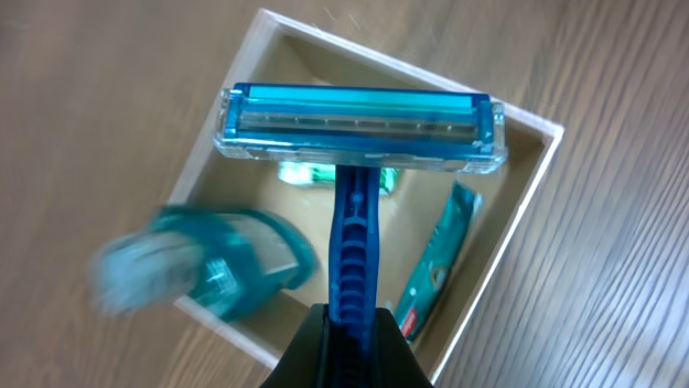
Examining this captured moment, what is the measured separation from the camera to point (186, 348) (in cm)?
32.9

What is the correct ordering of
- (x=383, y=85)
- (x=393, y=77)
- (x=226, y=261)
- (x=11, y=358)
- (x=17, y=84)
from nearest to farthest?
(x=226, y=261), (x=393, y=77), (x=383, y=85), (x=11, y=358), (x=17, y=84)

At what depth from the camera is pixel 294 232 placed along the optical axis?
0.301 meters

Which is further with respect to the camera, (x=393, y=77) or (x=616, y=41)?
(x=616, y=41)

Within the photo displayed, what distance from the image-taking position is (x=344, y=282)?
81mm

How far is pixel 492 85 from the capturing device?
11.32 inches

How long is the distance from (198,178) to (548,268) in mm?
263

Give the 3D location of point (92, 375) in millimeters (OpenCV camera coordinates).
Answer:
(-248, 179, 349)

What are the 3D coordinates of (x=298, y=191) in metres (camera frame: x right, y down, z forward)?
(-0.041, -0.002, 0.316)

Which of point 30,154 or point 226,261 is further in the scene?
point 30,154

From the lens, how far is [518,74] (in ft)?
0.930

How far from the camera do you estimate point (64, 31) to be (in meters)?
0.391

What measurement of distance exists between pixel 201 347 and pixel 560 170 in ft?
1.119

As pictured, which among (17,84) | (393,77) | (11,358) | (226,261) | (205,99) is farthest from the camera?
(17,84)

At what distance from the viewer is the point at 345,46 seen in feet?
0.686

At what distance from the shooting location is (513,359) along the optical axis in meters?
0.268

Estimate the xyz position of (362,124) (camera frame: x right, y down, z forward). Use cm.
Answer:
(0.3, -1.4, 7.1)

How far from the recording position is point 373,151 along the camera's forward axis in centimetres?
7.0

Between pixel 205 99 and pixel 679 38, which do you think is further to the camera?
pixel 205 99

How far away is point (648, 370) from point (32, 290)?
1.829 feet

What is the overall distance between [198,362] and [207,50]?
295mm

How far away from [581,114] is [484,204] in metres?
0.100

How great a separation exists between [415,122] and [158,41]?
38.4cm
